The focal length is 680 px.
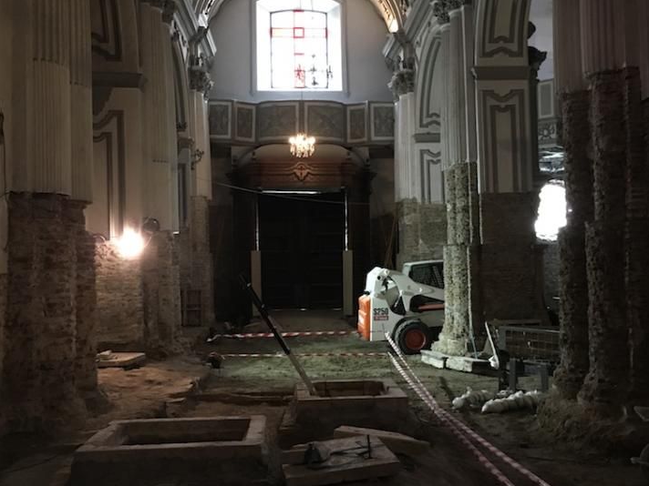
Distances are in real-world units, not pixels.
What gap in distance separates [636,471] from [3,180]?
6205 millimetres

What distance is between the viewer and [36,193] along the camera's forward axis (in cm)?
666

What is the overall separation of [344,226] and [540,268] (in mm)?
10140

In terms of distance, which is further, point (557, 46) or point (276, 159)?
point (276, 159)

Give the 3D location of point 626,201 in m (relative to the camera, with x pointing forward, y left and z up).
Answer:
(6.55, -2.95, 0.40)

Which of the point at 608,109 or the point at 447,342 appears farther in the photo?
the point at 447,342

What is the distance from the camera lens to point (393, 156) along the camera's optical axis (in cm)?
2076

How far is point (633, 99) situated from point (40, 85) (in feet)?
19.0

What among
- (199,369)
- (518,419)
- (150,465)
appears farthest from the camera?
(199,369)

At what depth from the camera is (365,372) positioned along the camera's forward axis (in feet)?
36.6

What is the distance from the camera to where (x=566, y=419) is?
6.82 m

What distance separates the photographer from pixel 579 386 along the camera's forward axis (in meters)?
7.05

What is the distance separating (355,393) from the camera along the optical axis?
776cm

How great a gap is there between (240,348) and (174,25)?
23.4ft

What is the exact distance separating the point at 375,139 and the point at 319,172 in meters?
1.98

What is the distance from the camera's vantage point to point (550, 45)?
733 inches

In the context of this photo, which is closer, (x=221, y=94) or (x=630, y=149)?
(x=630, y=149)

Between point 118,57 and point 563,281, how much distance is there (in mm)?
7830

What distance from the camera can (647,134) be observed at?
6.50 meters

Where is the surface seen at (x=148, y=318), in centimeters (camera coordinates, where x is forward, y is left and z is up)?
(1144, 291, -124)

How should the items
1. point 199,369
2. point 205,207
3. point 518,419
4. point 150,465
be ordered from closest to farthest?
point 150,465, point 518,419, point 199,369, point 205,207

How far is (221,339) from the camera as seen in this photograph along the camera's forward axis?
16.1m

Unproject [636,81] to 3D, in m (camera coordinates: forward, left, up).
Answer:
(6.56, -3.06, 1.59)
